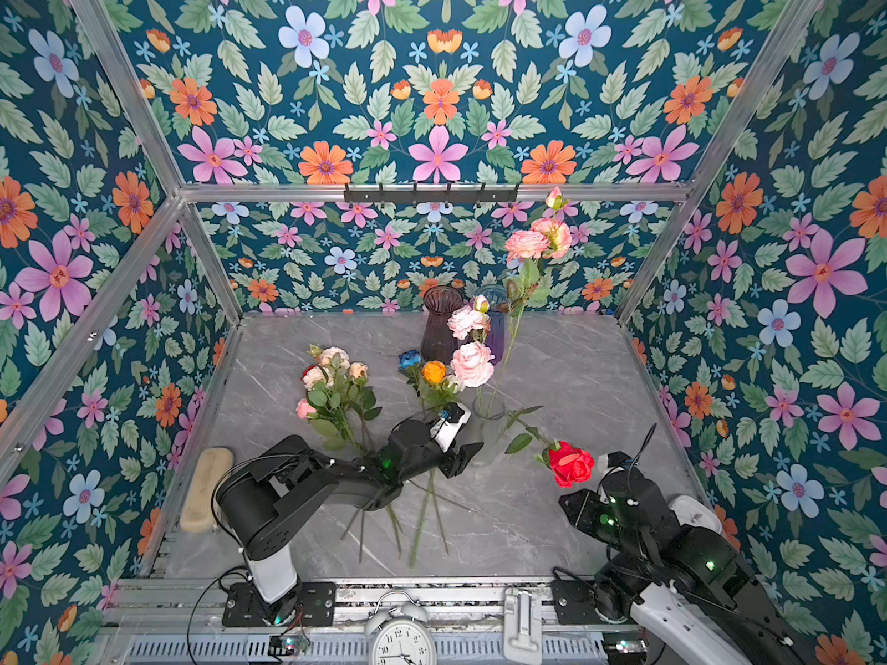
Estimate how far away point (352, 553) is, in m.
0.813
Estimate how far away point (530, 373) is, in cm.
108.9
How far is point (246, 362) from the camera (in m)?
1.111
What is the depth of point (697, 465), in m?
0.964
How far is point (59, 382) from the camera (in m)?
0.619
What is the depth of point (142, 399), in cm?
86.3
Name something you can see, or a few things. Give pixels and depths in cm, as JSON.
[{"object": "white alarm clock", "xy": [401, 619], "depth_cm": 69.1}, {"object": "white clamp bracket", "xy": [523, 612], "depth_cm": 72.7}, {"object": "black hook rail", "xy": [382, 195], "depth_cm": 93.6}]
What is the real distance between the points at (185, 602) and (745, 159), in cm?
140.1
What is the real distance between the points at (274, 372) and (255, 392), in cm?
7.3
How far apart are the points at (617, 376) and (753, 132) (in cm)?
58.7
